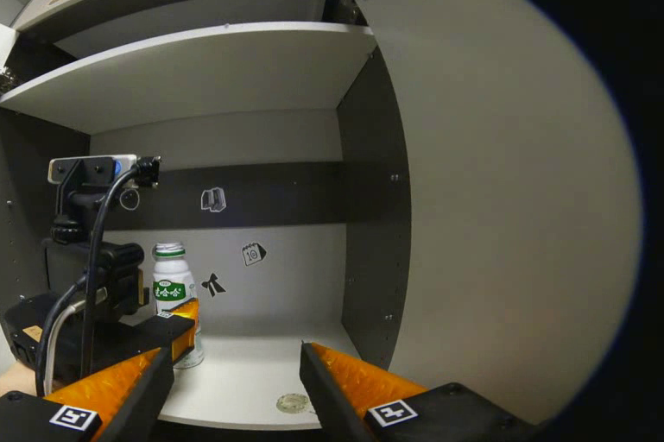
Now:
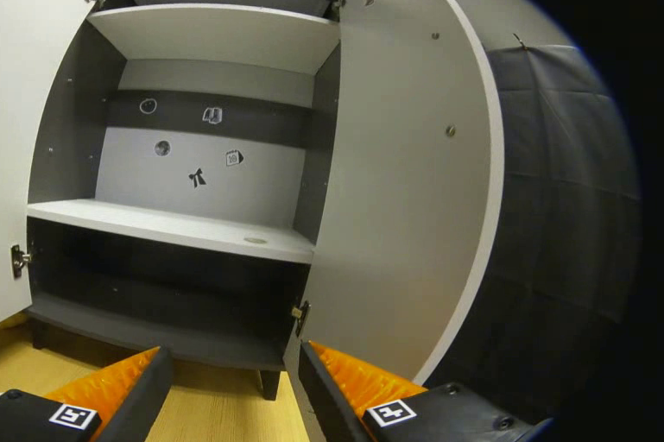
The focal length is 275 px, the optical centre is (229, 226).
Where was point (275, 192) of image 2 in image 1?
[316, 291]
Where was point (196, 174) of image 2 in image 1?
[210, 281]
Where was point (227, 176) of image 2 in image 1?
[250, 279]
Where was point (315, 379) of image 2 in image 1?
on the gripper
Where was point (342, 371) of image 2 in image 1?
on the gripper
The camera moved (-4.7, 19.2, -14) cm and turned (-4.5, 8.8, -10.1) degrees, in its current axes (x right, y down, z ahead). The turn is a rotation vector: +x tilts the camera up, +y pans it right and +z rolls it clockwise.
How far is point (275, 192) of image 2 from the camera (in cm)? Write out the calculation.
In image 1: (316, 291)
Lens distortion: too large to triangulate
Depth by eye: about 61.2 cm
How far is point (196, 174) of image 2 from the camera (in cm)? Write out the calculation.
In image 1: (210, 281)
Lens distortion: too large to triangulate
Depth by eye: about 60.8 cm
